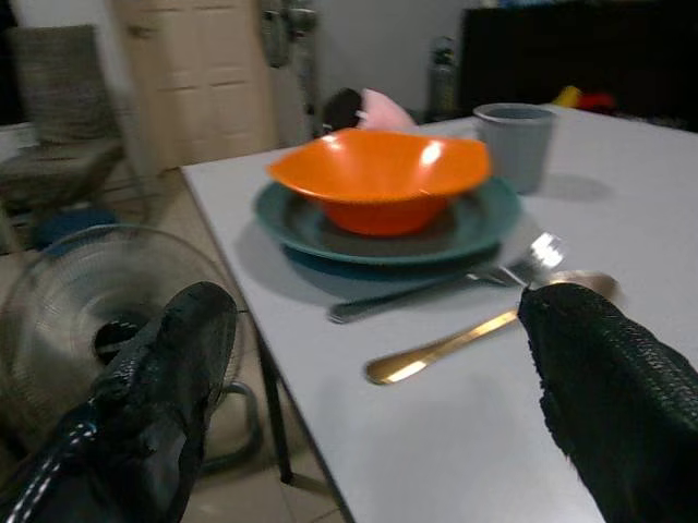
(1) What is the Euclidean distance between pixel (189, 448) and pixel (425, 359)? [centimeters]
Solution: Around 20.6 centimeters.
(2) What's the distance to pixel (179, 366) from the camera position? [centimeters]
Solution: Around 7.3 centimeters.
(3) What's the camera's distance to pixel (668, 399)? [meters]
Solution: Around 0.060 meters.
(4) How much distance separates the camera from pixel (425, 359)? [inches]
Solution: Around 10.4 inches.
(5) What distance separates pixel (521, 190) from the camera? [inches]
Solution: Around 18.1 inches.
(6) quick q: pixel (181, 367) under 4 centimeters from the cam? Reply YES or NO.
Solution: NO.
